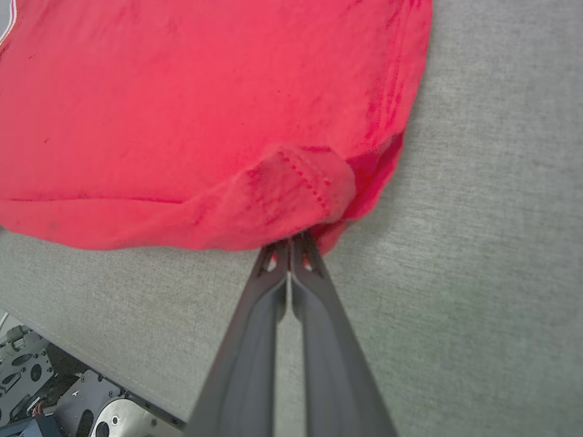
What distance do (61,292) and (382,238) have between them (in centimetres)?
22.1

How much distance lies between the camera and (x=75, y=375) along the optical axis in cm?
43.4

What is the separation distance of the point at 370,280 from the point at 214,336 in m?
0.089

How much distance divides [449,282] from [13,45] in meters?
0.437

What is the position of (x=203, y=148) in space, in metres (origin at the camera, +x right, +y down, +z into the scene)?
(-0.051, -0.041, 0.173)

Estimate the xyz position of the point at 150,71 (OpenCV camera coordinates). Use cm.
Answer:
(-9.9, -10.3, 20.4)

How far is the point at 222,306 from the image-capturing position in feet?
0.525

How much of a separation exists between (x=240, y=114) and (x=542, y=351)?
7.14 inches

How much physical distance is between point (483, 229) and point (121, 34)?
280 millimetres

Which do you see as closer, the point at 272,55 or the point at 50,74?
the point at 272,55

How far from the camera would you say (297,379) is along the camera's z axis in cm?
14.4

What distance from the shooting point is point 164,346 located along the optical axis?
17.4cm

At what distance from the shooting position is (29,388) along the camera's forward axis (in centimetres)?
42.0

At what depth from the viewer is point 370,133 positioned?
144 millimetres

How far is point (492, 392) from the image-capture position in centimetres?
12.0

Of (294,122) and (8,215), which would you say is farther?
(8,215)

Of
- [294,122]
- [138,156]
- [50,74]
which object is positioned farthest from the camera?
[50,74]

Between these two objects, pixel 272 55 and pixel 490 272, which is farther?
pixel 272 55

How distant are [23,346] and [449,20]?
630 mm

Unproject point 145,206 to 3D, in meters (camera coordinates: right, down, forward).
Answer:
(-0.084, -0.007, 0.169)

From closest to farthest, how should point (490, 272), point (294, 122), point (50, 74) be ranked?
point (490, 272)
point (294, 122)
point (50, 74)

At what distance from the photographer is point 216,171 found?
0.164 meters

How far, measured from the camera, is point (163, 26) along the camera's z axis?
0.696ft
